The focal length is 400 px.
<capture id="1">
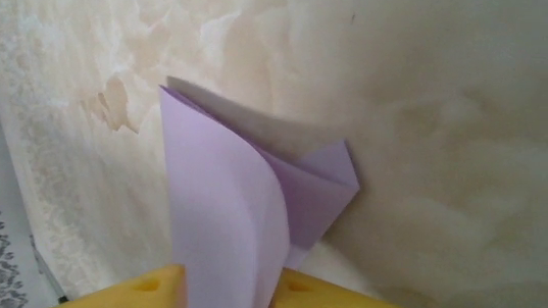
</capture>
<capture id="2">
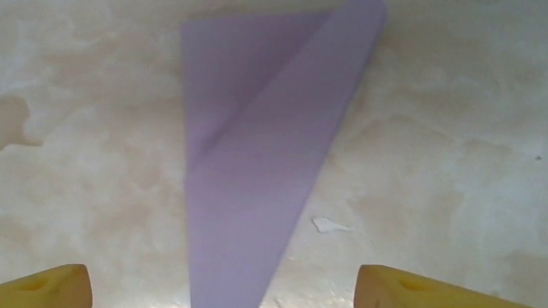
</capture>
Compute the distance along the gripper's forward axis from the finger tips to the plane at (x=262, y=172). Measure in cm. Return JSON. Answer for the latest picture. {"answer_cm": 8.3}
